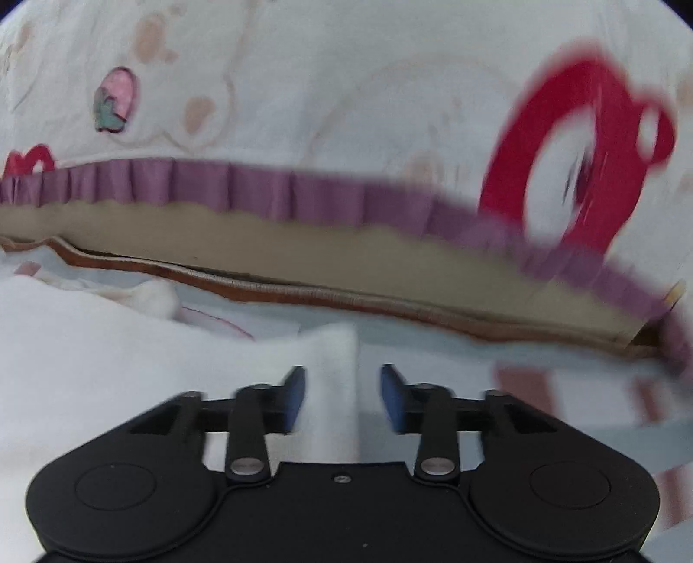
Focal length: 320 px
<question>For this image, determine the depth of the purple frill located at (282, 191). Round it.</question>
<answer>10 inches</answer>
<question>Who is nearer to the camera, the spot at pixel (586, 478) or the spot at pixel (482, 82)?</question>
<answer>The spot at pixel (586, 478)</answer>
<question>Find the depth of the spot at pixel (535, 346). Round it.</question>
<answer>12 inches</answer>
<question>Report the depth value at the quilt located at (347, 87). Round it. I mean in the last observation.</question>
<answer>8 inches</answer>
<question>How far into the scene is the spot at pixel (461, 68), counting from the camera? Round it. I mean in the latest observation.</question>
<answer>7 inches</answer>
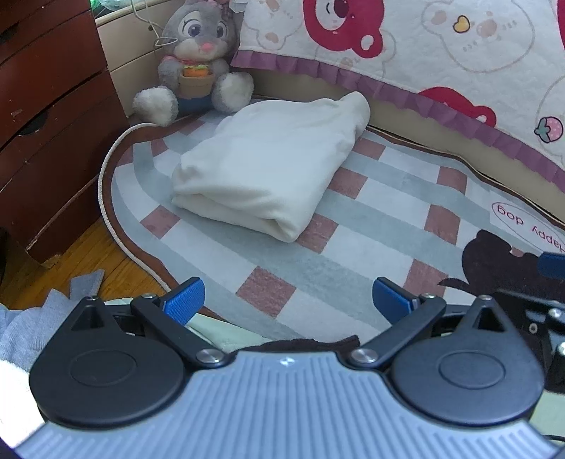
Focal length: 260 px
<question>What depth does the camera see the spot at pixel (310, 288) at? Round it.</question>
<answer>14 inches</answer>
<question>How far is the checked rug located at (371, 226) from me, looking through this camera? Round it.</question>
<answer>16 inches</answer>
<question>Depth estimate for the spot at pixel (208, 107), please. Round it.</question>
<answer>26 inches</answer>
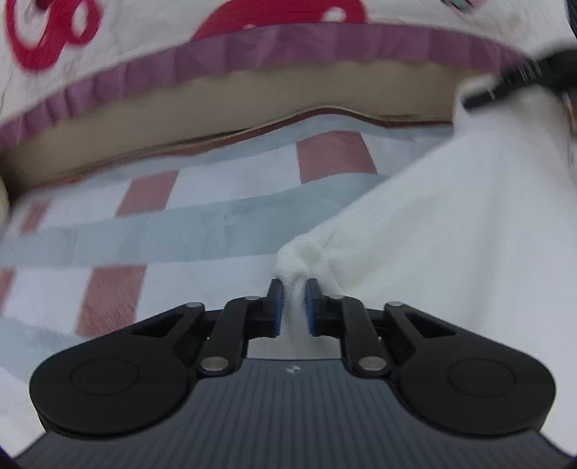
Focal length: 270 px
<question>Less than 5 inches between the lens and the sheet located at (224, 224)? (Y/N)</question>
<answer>N</answer>
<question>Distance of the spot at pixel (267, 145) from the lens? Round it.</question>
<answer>11 inches</answer>
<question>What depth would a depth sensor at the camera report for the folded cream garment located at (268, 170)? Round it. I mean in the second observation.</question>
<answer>15 inches</answer>
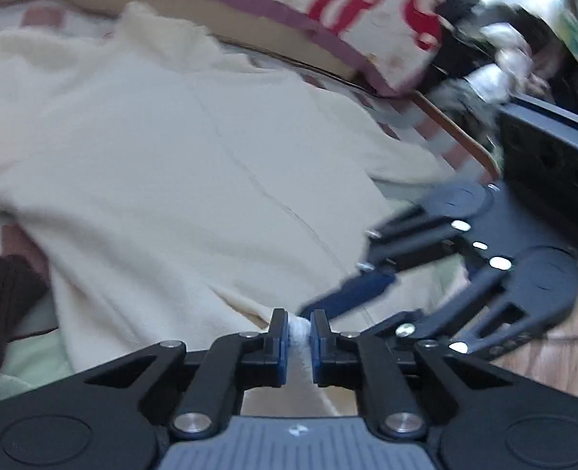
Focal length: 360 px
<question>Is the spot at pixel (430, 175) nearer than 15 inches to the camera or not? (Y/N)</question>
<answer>N</answer>
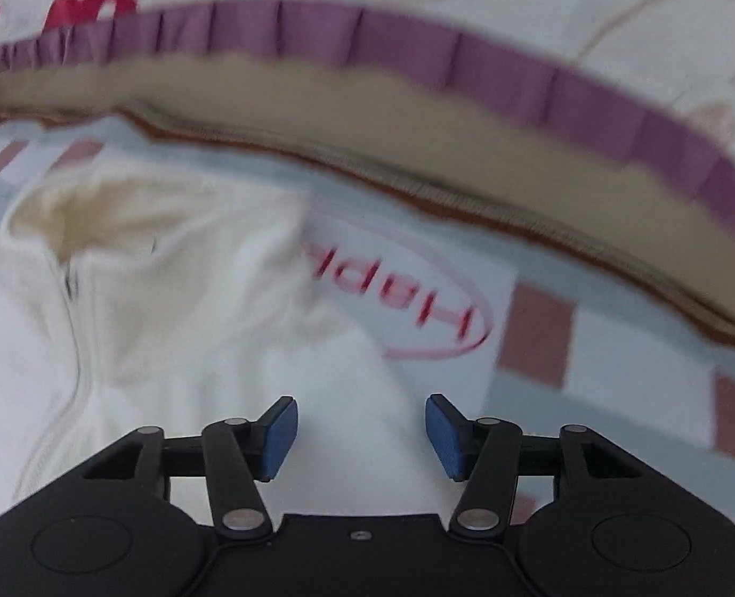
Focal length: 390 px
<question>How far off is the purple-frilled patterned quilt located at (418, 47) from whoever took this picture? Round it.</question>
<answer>8 inches</answer>
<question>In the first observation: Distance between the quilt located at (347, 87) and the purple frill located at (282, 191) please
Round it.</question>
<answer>4 inches</answer>
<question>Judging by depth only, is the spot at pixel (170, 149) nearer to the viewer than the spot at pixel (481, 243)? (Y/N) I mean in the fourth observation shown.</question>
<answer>N</answer>
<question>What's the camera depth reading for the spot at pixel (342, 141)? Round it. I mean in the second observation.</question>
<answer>19 inches</answer>
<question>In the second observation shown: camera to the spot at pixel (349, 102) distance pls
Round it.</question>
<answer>21 inches</answer>
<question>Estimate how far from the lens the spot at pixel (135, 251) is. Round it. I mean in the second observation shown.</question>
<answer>16 inches</answer>
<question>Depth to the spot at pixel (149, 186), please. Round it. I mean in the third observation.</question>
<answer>11 inches</answer>
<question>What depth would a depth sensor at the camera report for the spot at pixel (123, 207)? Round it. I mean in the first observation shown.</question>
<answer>11 inches</answer>
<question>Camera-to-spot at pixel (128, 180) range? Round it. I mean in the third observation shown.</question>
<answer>11 inches</answer>
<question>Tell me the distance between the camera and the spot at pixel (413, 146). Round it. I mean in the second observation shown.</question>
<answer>22 inches</answer>
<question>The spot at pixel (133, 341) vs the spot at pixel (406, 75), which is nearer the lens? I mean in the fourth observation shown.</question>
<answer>The spot at pixel (133, 341)</answer>
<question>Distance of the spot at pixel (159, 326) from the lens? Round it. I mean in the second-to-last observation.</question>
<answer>8 inches</answer>
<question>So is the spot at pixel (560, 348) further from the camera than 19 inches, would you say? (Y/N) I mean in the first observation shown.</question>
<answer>N</answer>
